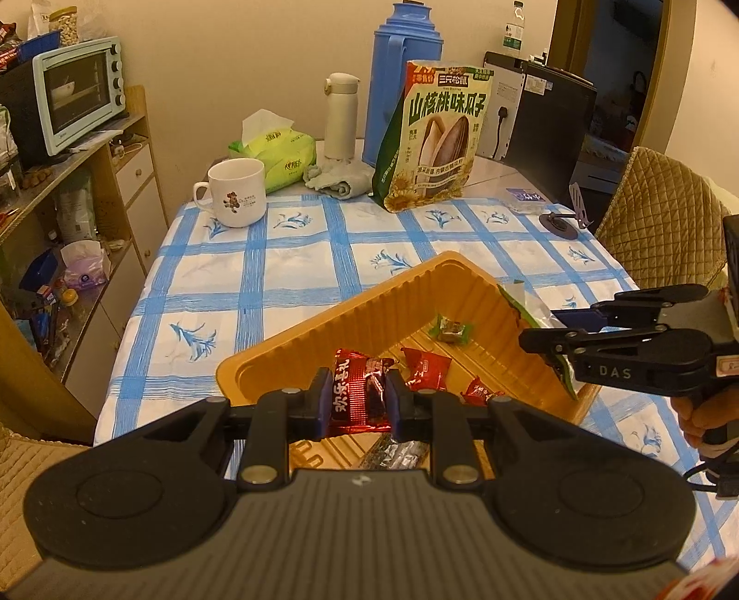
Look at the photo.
1. Depth estimate for the green candy at (450, 328), please.
[a] 34.8 cm
[b] 12.1 cm
[c] 20.5 cm
[a] 34.8 cm
2. depth of the wooden shelf at (110, 182)
[a] 43.7 cm
[b] 146.2 cm
[c] 79.9 cm
[d] 23.9 cm
[c] 79.9 cm
3. What's the distance from my viewpoint to the green tissue pack at (277, 154)?
[a] 87.1 cm
[b] 53.8 cm
[b] 53.8 cm
4. Depth of the red candy wrapper at (355, 394) from the viewer?
[a] 4.0 cm
[b] 25.3 cm
[c] 13.7 cm
[d] 7.4 cm
[c] 13.7 cm
5. Please tell me whether the white bottle at (341, 115) or the spot at (538, 433) is farther from the camera.
[a] the white bottle at (341, 115)
[b] the spot at (538, 433)
[a] the white bottle at (341, 115)
6. Is it the case that the orange tray at (295, 344) is closer to the camera than the white mug at (235, 191)?
[a] Yes
[b] No
[a] Yes
